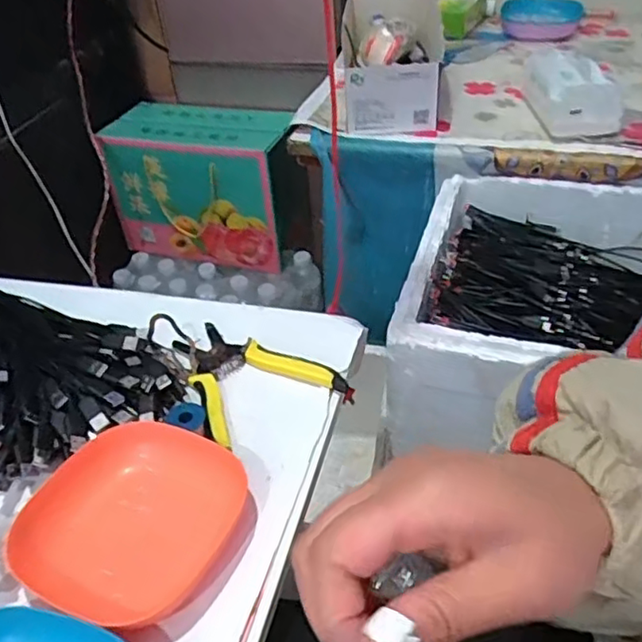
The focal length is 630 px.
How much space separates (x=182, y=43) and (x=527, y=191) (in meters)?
0.64

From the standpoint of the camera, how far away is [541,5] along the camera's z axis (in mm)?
1095

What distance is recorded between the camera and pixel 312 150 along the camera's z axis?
2.774 feet

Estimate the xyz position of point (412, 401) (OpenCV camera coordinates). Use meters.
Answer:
(0.093, 0.082, 0.642)

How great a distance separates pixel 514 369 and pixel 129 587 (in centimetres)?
36.1

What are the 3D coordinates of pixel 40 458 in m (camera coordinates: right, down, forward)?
(-0.204, 0.100, 0.461)

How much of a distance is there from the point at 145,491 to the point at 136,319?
0.684 ft

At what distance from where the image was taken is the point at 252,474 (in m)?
0.47

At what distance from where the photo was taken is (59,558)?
1.364ft

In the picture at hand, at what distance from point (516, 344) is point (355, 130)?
1.340ft

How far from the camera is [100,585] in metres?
0.41

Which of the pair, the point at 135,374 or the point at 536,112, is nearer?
the point at 135,374

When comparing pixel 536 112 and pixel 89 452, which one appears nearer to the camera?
pixel 89 452

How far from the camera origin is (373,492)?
23.5 centimetres

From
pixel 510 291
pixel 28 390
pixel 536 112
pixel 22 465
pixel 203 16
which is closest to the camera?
pixel 22 465

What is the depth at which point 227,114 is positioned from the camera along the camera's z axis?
3.612ft

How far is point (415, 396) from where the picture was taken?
0.64 meters

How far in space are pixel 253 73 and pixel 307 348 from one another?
697 millimetres

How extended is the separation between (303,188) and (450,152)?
34.9 centimetres

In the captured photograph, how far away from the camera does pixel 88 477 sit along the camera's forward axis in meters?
0.45

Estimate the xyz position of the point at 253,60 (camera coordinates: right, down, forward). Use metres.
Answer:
(-0.113, -0.435, 1.060)

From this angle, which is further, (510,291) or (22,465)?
(510,291)

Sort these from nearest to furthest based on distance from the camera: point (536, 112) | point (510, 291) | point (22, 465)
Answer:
point (22, 465), point (510, 291), point (536, 112)
